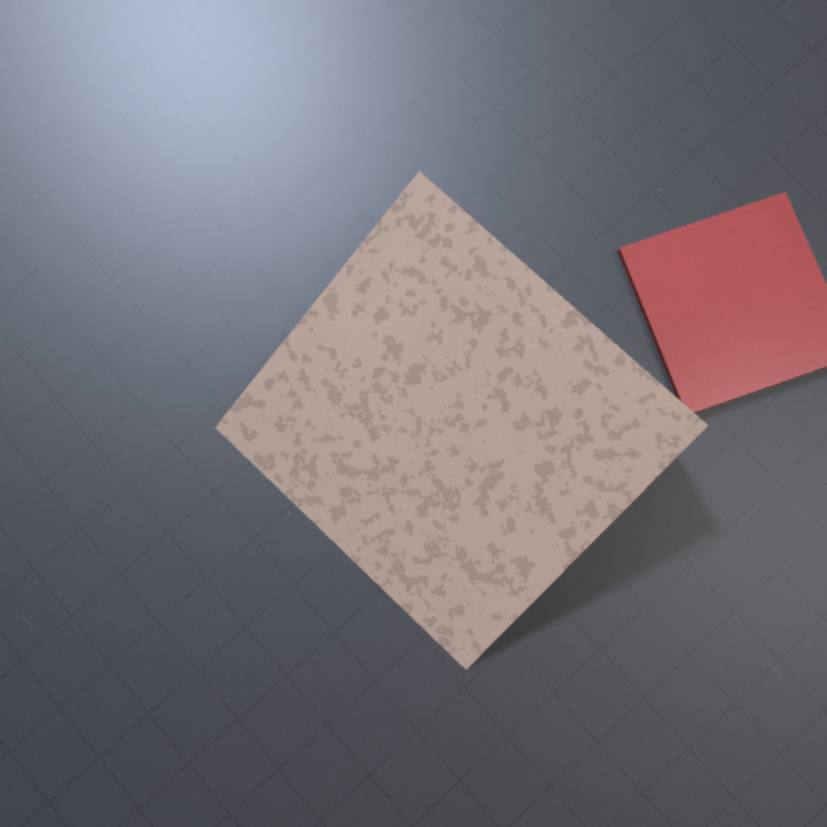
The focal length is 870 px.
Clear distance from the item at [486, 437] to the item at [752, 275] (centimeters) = 1.0
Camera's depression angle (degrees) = 80
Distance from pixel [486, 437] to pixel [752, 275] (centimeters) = 10.7
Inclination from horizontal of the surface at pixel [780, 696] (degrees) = 0
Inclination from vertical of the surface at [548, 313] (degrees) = 69
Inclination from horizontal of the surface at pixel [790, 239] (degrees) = 0
